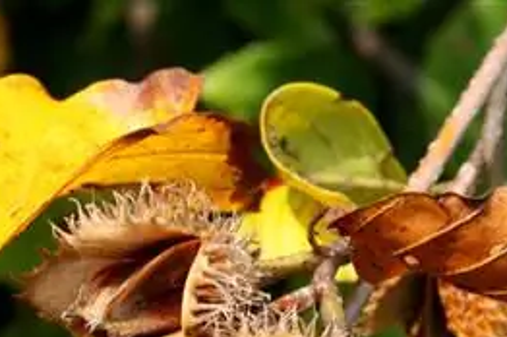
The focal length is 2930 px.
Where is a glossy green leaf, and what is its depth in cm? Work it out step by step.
Pixel: (329, 146)
Edges: (266, 99), (397, 190)
Span in the image = sqrt((397 - 266)^2 + (190 - 99)^2) = 160 px
True span ≈ 2.1 cm
Distance from the camera = focal length * true span / span in the image = 2930 * 2.1 / 160 = 38.5 cm
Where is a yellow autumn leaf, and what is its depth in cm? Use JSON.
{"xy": [31, 157], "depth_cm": 36.5}
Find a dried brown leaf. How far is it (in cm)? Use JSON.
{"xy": [490, 248], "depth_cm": 34.2}
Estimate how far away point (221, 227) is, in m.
0.337
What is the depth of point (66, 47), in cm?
51.4
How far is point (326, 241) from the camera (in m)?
0.355
